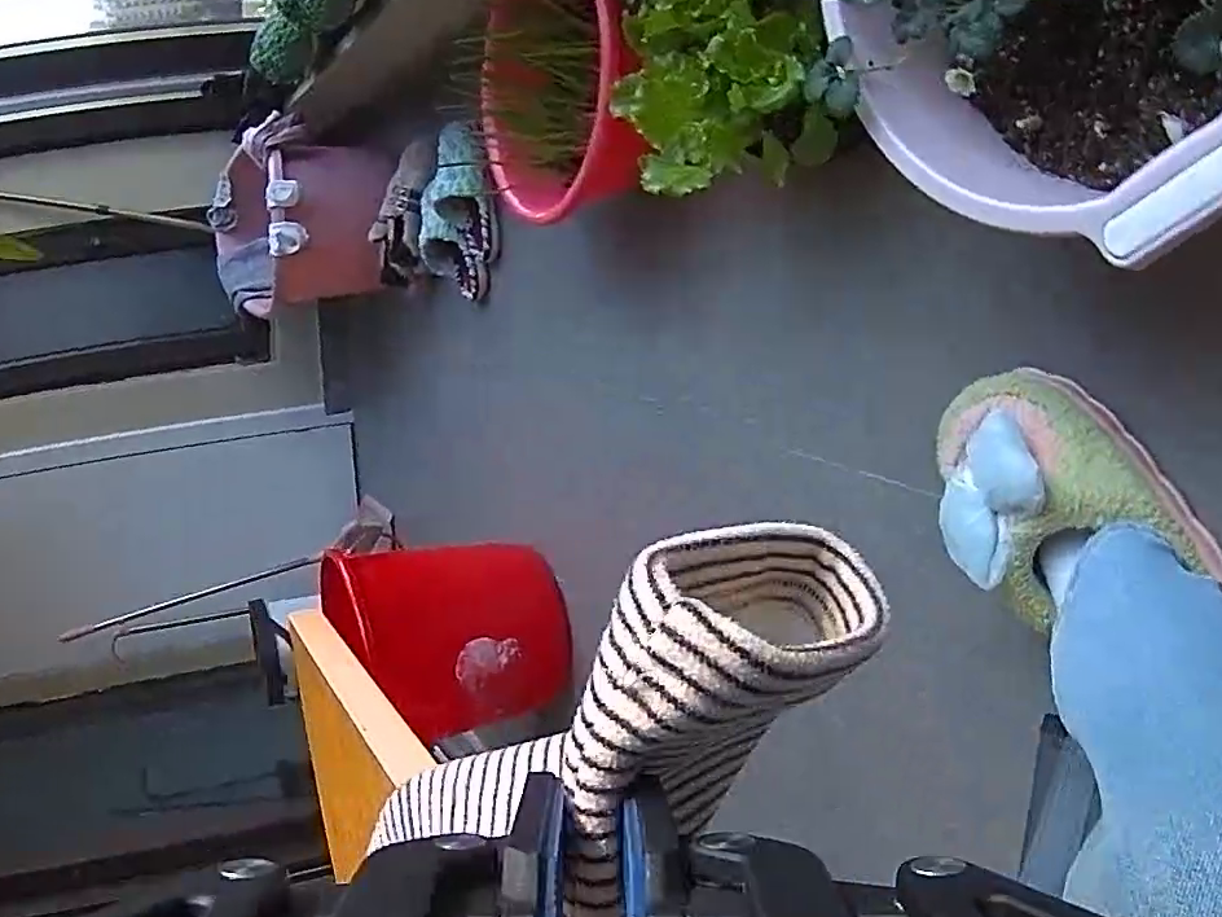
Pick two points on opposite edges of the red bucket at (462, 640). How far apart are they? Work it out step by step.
Physical span: about 27.8 cm
Edges: (441, 549), (451, 735)
Apparent span = sqrt((451 - 441)^2 + (735 - 549)^2) = 186 px
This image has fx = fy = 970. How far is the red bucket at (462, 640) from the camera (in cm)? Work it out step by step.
Distance from the camera = focal length * physical span / apparent span = 970 * 27.8 / 186 = 145.0 cm
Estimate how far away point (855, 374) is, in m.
0.824
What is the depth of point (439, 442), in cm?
187.9
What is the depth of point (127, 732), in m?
2.455
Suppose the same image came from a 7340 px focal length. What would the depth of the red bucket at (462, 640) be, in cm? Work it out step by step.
Distance from the camera = focal length * physical span / apparent span = 7340 * 27.8 / 186 = 1097.1 cm
